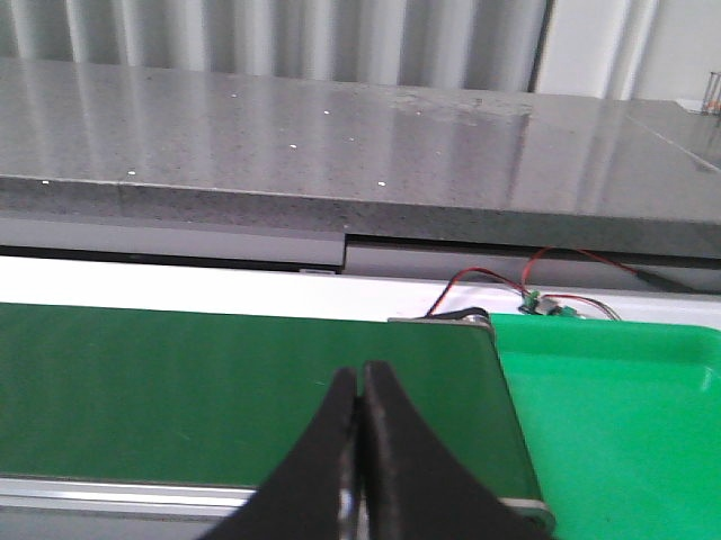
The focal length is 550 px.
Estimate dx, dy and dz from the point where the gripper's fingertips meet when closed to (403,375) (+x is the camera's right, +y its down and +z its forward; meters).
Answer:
(0.024, 0.042, 0.228)

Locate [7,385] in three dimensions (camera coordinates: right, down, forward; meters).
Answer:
(-0.206, 0.073, 0.321)

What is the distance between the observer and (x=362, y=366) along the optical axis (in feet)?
1.153

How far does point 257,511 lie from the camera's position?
6.6 cm

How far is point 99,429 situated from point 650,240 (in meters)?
0.482

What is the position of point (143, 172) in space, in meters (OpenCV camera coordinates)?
(-0.219, -0.085, 0.548)

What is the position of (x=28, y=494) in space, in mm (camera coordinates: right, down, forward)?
(-164, 115, 271)

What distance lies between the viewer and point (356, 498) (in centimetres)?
7.6

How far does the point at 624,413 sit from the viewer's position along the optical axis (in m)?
0.407

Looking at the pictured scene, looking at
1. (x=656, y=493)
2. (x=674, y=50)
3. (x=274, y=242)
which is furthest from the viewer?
(x=674, y=50)

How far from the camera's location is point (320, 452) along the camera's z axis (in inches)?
3.14

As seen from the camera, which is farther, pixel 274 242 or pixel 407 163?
pixel 407 163

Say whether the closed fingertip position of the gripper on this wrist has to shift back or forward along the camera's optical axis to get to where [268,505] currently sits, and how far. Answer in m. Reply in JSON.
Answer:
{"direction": "back", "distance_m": 0.050}

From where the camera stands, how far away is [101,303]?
1.683 feet

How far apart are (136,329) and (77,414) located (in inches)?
3.09

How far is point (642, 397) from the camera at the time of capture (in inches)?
16.64

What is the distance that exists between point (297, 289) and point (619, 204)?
1.061 feet

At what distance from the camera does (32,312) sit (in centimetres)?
38.3

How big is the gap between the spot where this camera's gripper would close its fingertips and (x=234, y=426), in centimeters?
20.8

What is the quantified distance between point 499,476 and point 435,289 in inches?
11.13

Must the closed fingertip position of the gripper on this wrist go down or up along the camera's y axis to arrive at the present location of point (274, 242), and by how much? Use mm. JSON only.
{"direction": "up", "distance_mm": 48}

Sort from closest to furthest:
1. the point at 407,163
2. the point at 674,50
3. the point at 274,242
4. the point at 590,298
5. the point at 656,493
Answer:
the point at 656,493, the point at 590,298, the point at 274,242, the point at 407,163, the point at 674,50

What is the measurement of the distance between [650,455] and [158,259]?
472 mm

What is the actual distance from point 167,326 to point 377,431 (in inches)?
12.70

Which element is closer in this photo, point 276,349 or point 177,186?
point 276,349

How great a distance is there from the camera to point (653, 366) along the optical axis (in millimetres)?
456

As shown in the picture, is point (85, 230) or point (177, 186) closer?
point (177, 186)
